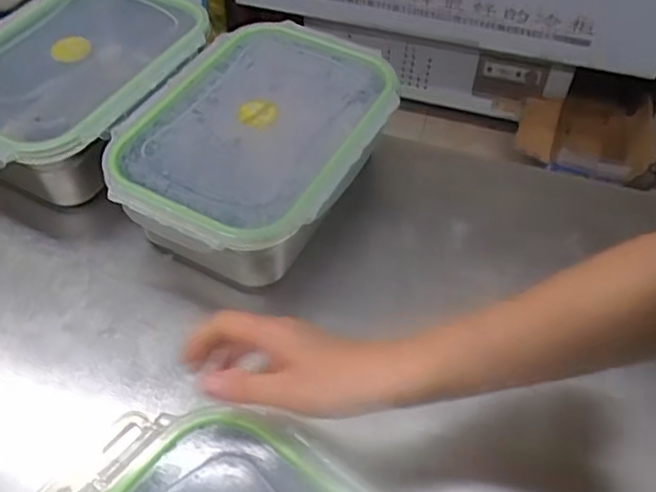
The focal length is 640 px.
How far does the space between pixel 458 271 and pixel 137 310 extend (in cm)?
30.9

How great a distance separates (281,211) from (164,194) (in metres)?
0.11

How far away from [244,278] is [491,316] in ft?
0.93

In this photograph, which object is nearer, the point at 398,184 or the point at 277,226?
the point at 277,226

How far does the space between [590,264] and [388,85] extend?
34.3 cm

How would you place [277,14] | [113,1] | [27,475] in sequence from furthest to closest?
[277,14] > [113,1] > [27,475]

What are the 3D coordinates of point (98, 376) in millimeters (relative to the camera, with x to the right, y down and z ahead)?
(-195, 111, 544)

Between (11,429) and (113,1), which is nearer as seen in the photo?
(11,429)

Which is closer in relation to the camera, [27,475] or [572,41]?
[27,475]

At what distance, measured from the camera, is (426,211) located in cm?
67.0

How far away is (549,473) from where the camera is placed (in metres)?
0.50

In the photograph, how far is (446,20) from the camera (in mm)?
1956

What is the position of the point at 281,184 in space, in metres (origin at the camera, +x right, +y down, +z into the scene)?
(-0.041, -0.054, 0.567)

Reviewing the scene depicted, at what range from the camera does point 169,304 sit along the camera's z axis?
61.2 cm

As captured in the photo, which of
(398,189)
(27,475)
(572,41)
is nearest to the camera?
(27,475)

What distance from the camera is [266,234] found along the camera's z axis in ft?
1.76

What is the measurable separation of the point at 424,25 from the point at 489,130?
15.93 inches

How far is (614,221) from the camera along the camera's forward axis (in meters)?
0.64

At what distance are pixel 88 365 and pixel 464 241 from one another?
37.3 centimetres

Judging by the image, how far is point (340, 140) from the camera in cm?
59.8

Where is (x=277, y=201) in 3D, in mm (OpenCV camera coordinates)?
(-44, -39, 556)

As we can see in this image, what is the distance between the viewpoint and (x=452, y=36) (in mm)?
1993

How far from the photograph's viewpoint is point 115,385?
1.765ft
